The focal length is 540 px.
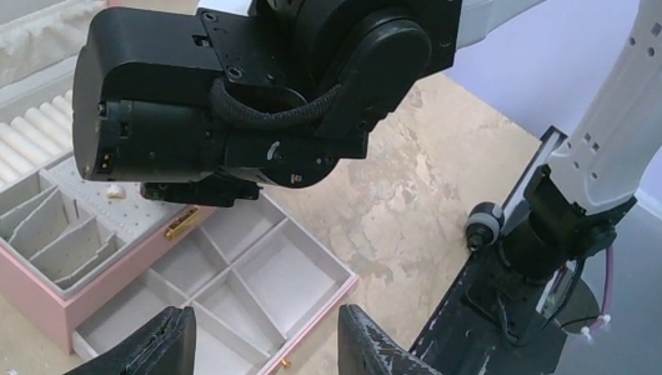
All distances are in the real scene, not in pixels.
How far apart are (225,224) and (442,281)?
23.5 cm

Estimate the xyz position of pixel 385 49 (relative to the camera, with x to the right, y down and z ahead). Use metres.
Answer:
(0.019, -0.049, 0.196)

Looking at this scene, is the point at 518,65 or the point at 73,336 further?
the point at 518,65

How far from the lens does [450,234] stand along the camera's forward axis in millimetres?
617

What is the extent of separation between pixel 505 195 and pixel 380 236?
0.690 ft

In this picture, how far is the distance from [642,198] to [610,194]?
0.371m

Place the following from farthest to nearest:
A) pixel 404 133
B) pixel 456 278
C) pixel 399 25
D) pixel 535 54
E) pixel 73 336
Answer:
pixel 535 54
pixel 404 133
pixel 456 278
pixel 73 336
pixel 399 25

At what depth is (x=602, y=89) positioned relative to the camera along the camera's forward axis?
1.402 ft

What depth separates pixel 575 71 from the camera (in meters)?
0.773

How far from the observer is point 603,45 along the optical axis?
0.737 metres

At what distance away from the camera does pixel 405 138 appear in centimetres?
70.7

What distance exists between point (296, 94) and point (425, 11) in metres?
0.058

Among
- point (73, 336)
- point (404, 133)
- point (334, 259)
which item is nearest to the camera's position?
point (73, 336)

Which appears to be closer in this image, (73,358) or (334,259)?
(73,358)

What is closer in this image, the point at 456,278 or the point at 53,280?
the point at 53,280

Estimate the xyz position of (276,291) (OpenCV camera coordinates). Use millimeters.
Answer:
(-50, 95, 478)

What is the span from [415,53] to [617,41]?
25.08 inches

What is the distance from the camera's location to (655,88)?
38.7cm

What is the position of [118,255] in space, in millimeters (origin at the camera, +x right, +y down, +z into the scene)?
(-149, 48, 363)

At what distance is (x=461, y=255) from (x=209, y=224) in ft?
0.924

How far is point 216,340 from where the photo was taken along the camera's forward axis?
42.8cm

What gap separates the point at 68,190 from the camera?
0.392m

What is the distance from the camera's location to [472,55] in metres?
0.833
